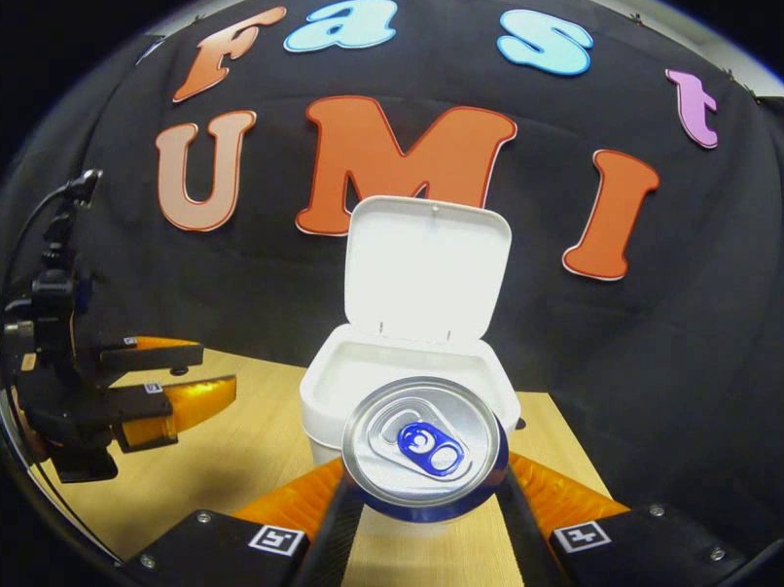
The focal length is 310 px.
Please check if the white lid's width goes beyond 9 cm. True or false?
true
